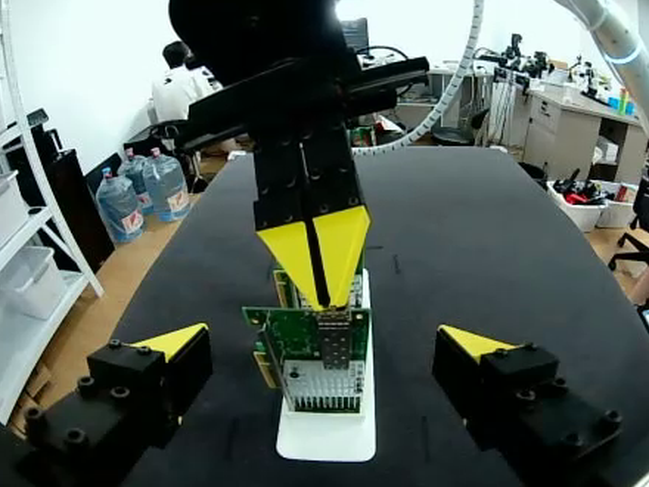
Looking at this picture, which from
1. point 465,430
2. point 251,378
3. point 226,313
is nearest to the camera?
point 465,430

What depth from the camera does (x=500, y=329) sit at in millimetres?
291

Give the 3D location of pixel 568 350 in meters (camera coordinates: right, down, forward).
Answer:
(0.267, 0.125, 0.249)

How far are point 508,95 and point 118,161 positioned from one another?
3.13m

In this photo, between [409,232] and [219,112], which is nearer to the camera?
[219,112]

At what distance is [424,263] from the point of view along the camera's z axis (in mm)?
388

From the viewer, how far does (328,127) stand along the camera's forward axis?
13.7cm

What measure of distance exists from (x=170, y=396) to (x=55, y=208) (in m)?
1.55

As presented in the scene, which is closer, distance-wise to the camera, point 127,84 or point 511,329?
point 511,329

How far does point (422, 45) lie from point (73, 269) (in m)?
3.25

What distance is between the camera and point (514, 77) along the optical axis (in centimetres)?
170.7

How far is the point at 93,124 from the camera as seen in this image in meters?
1.70

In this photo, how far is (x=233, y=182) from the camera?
620mm

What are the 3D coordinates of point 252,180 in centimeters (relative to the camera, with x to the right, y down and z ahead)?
(-14.7, -12.8, 61.8)

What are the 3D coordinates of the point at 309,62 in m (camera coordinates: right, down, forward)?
(-0.007, -0.088, 0.133)

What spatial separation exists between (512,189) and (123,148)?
2452 mm

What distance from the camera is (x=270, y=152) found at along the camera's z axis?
0.466ft

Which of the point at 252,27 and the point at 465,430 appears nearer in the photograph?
the point at 252,27

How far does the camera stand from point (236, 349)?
30.4cm

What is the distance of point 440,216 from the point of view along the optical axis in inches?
18.52

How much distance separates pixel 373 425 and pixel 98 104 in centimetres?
256.3

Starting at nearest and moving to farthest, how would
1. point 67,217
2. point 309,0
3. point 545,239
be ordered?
point 309,0 → point 545,239 → point 67,217

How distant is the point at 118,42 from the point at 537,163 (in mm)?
3329
